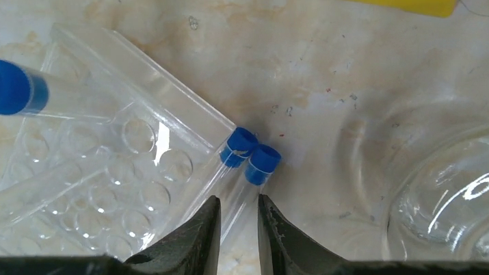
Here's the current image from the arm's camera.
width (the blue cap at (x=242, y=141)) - 1.2 centimeters
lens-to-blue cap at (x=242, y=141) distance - 13.5 centimeters
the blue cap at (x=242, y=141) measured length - 1.9 centimeters
